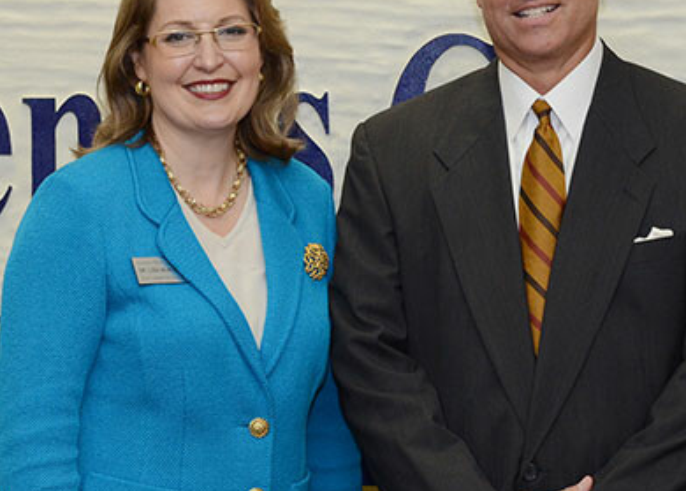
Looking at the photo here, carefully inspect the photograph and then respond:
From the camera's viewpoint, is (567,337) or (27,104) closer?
(567,337)

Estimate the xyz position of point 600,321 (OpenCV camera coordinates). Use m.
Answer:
(0.35, 0.10, 2.20)

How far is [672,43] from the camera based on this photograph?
297 centimetres

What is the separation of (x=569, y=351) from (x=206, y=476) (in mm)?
503

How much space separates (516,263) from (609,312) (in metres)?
0.14

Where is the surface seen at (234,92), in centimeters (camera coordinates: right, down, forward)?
(-14, -21, 223)

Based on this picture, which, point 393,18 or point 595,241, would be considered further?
point 393,18

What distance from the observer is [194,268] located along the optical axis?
217 centimetres

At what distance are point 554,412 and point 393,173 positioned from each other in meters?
0.42

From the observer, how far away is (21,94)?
3.11 m

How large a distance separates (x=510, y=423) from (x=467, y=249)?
24 cm

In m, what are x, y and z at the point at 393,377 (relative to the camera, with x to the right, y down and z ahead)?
(0.07, 0.18, 2.25)

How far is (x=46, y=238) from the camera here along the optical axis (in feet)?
7.00

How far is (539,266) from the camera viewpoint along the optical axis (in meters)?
2.26

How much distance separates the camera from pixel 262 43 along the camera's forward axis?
2.30m

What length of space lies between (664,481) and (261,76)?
31.0 inches

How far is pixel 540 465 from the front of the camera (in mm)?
2215

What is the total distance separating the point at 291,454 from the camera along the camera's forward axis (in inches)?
88.6

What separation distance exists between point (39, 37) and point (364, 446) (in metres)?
1.19

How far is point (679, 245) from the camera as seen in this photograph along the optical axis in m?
2.22
